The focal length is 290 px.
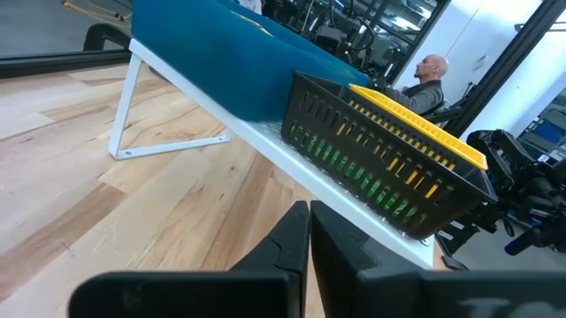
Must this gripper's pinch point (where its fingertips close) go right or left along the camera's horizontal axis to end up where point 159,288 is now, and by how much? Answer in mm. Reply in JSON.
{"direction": "left", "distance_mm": 25}

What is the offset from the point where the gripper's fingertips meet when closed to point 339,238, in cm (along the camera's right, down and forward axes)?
(0.4, 0.1, -3.6)

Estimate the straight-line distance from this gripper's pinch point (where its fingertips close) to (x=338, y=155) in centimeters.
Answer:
10.3

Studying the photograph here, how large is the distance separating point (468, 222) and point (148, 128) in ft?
2.744

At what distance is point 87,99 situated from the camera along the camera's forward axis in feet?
1.317

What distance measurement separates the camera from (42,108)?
33.9 cm

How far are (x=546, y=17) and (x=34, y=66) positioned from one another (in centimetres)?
93.9

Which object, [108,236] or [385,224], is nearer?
[385,224]

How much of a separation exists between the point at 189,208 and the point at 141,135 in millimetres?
144

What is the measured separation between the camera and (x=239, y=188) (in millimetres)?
401

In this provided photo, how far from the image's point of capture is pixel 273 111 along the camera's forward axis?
0.242m

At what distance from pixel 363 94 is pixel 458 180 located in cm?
15.3

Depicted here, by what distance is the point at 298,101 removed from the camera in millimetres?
213

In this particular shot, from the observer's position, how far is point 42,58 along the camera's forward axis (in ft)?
1.358

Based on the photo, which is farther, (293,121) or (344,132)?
(293,121)

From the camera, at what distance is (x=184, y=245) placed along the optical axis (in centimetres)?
27.7

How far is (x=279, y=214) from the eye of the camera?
0.395 metres

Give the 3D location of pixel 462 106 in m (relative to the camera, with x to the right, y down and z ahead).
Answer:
(0.432, -0.136, 0.694)

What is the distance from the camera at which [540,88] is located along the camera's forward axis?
4066 millimetres

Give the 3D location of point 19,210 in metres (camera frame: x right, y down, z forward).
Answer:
(-0.213, 0.039, 0.227)

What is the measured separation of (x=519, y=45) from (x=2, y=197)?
2.935 ft

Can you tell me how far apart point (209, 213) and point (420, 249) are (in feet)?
0.740

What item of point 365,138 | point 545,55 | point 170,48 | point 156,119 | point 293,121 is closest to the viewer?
point 365,138

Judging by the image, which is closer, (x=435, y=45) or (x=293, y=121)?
(x=293, y=121)

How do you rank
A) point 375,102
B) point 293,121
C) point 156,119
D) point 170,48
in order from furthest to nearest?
point 156,119
point 375,102
point 170,48
point 293,121

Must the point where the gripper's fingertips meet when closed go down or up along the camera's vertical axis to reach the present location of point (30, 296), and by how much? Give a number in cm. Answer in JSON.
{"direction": "down", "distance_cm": 6.9}

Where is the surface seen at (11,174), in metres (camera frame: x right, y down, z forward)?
(-0.241, 0.011, 0.250)
